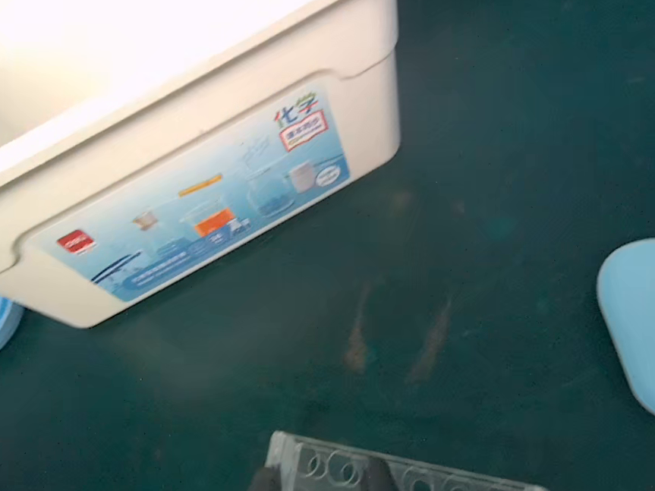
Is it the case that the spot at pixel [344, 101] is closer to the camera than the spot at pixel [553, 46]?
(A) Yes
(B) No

A

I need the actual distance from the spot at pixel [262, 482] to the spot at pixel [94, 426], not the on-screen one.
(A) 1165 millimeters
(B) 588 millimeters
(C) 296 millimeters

C

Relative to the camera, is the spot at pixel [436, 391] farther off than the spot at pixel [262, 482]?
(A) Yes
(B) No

A

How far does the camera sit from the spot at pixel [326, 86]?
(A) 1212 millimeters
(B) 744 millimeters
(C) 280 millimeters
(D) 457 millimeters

C

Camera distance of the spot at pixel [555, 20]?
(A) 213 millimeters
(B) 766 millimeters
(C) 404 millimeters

C

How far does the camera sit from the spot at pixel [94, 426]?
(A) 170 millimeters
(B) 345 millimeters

B

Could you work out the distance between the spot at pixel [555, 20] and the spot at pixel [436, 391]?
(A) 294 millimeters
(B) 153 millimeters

A

